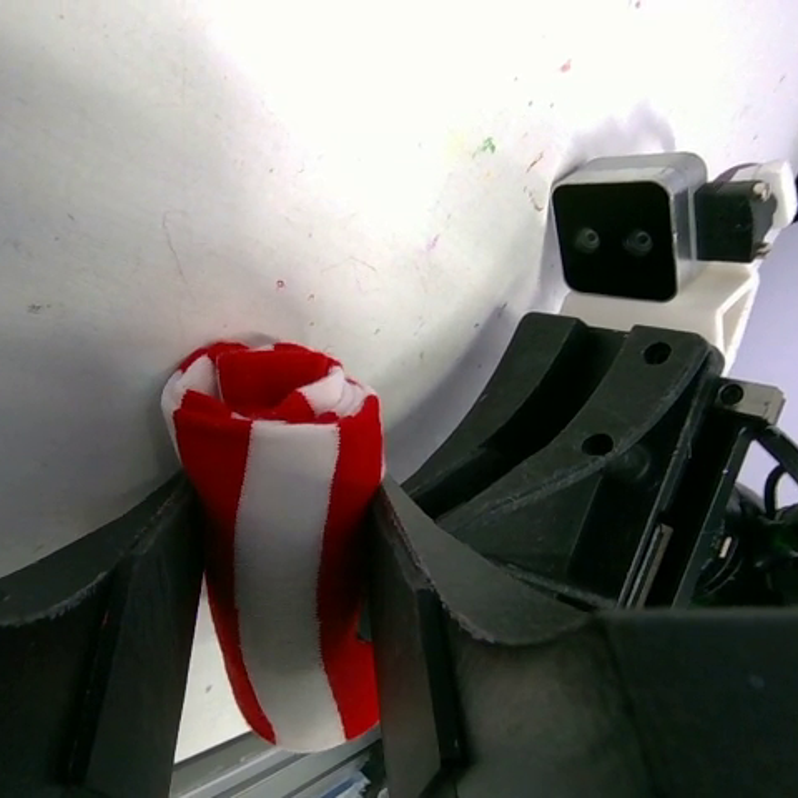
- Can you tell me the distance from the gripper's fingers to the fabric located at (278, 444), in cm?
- I estimate 3.5 cm.
